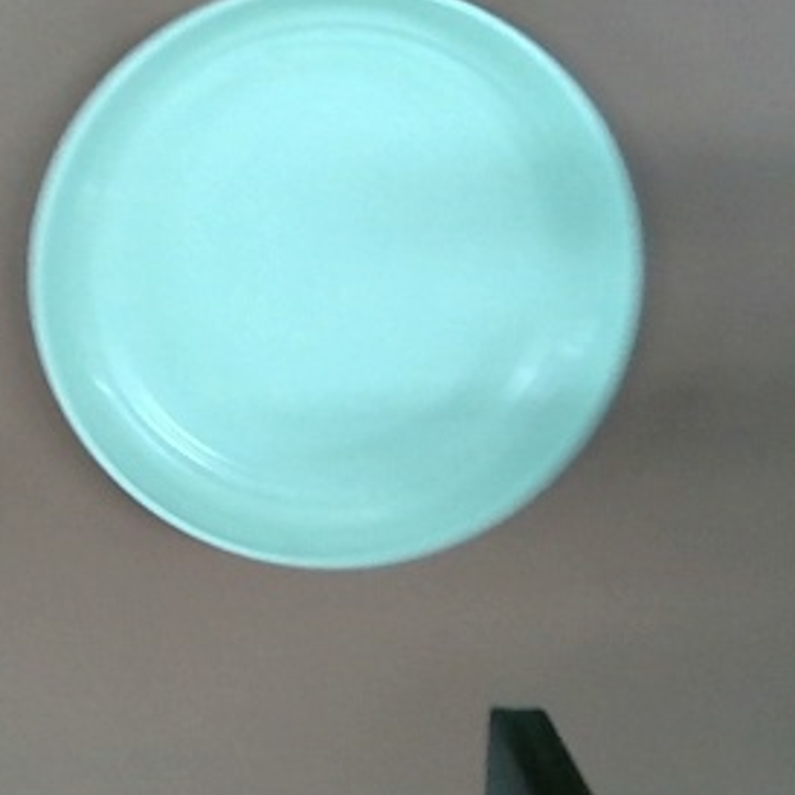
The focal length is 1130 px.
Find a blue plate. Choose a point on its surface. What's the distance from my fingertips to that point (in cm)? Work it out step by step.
Where the fingertips would meet: pixel (168, 732), depth: about 16.4 cm
Blue plate: pixel (335, 248), depth: about 38.5 cm
Forward = object depth - fingertip depth = 38.5 - 16.4 = 22.1 cm
Right of the fingertips: about 4.2 cm
Down from the fingertips: about -8.6 cm
Distance = sqrt(forward^2 + right^2 + down^2) = sqrt(22.1^2 + 4.2^2 + (-8.6)^2) = 24.1 cm
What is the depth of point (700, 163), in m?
0.38
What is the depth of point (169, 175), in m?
0.38
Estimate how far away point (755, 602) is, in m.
0.42
